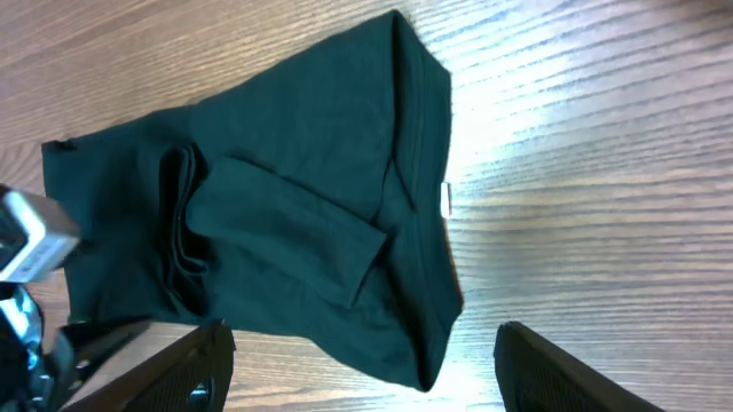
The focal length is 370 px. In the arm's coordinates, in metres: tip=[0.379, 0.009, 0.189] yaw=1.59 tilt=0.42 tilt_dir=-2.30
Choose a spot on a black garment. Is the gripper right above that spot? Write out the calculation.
Black garment: pixel (250, 199)
Spot straight below the gripper: (445, 214)
Gap right in the picture: about -0.155 m
Gap up in the picture: about 0.007 m
Picture right, in the arm's axes = (cos(yaw), sin(yaw)) = (cos(1.59), sin(1.59)) = (-0.019, 1.000)
Picture up, in the arm's axes = (-sin(yaw), cos(yaw)) = (-1.000, -0.019)
Move = gap right * picture right + gap up * picture up = -0.155 * (-0.019, 1.000) + 0.007 * (-1.000, -0.019) = (-0.004, -0.155) m
New position = tip + move = (0.379, 0.009) + (-0.004, -0.155) = (0.375, -0.146) m
Distance to move = sqrt((-0.004)^2 + (-0.155)^2) = 0.155 m
Lined up (within 0.02 m)? 0.155 >= 0.02, so no
